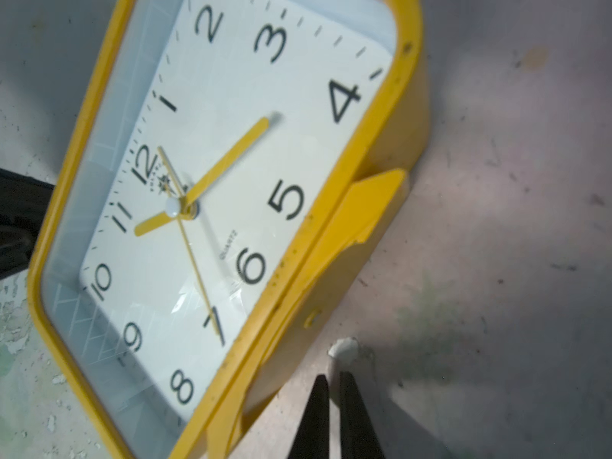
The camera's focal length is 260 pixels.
Operator: How far is pixel 327,109 from me, looking through this camera (centimeters)?
Robot: 8.5
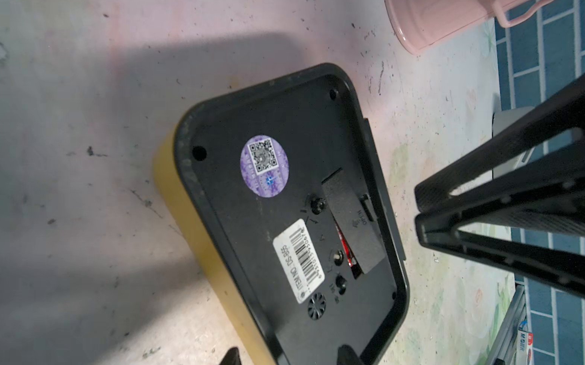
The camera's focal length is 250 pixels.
Operator: How far is the battery at 344,246 from me, looking through this camera (centimeters)?
Robot: 13.0
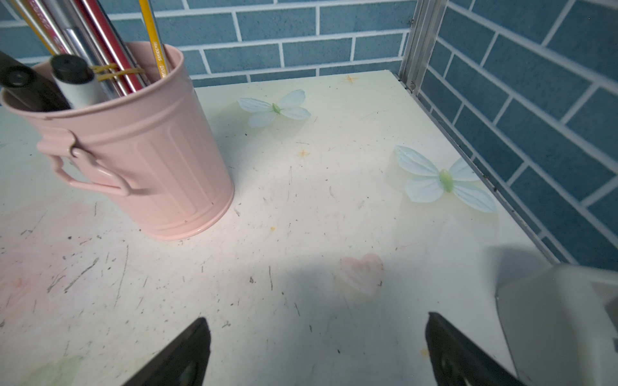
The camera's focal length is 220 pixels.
Operator: How far is the pink pencil cup at 134,151 from me, looking through this camera (centimeters)?
Robot: 13.2
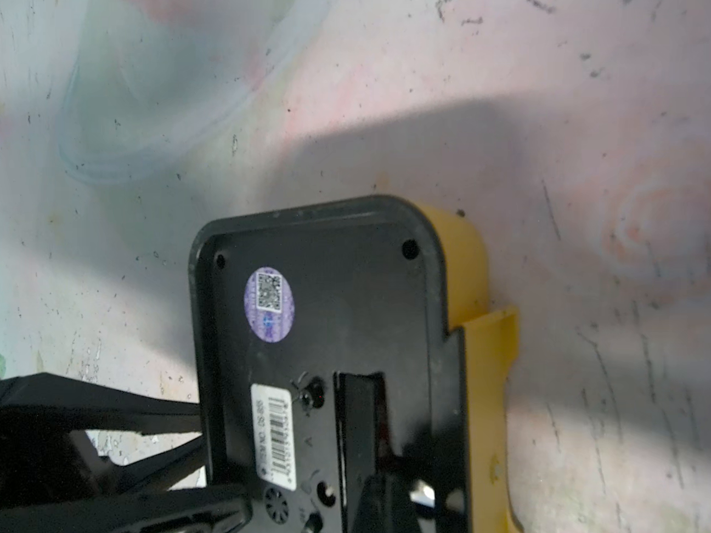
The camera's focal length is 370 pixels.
Operator: How far is the silvery glint at 423,492 from me, looking through this camera (centimeters)?
Robot: 9.9
